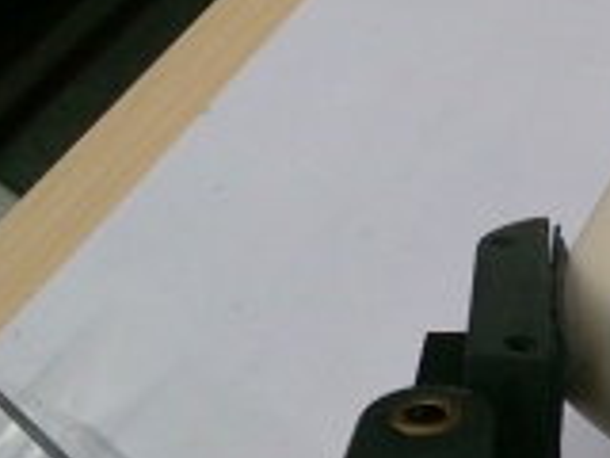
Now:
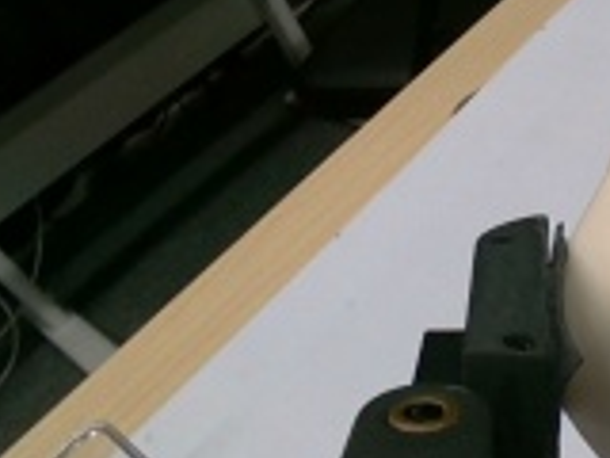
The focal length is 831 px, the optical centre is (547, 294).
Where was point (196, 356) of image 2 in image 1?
[66, 244]
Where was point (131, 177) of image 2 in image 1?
[22, 15]
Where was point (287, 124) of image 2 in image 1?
out of view
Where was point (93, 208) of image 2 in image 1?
out of view
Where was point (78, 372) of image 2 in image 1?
out of view
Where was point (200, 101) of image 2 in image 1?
out of view
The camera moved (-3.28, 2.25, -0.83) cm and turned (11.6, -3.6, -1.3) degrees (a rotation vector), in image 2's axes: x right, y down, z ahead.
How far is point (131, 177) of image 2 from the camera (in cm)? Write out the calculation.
Match in image 1: (22, 15)
Lens distortion: too large to triangulate
Depth by eye ≈ 200.1 cm
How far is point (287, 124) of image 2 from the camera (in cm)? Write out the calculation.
Match in image 1: out of view, so can't triangulate
Depth by eye ≈ 194.6 cm
